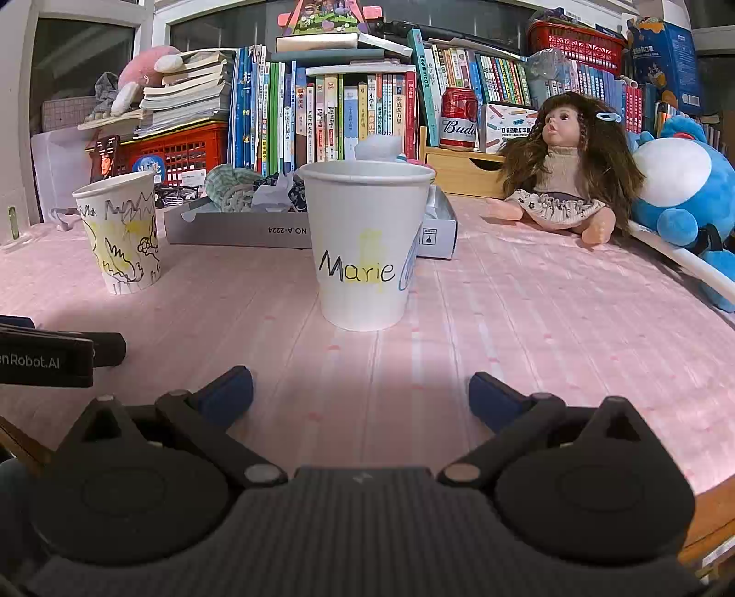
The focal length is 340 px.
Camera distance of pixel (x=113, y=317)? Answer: 0.201 m
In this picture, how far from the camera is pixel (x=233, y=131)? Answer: 0.578 m
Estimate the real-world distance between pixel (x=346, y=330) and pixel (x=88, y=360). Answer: 0.140 m
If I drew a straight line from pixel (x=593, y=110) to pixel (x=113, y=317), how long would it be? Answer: 0.613 m
